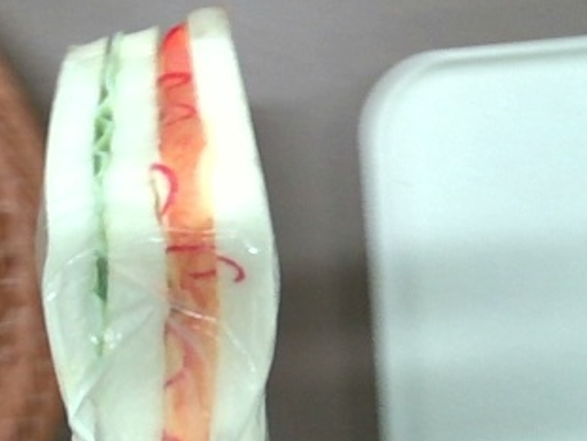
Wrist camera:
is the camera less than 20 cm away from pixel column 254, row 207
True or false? True
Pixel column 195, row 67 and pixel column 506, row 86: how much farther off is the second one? 13.3 cm
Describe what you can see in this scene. A sandwich in clear wrapping, with layers of green and orange-red filling, is on a grey surface. A plain pale tray-like object with a rounded corner is on the right, and part of a brown woven object shows at the left edge.
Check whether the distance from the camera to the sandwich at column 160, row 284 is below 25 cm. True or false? True
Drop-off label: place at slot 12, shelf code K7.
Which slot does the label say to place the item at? The label says to place it at slot 12.
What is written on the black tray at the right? It's pale, not black, and no writing is visible.
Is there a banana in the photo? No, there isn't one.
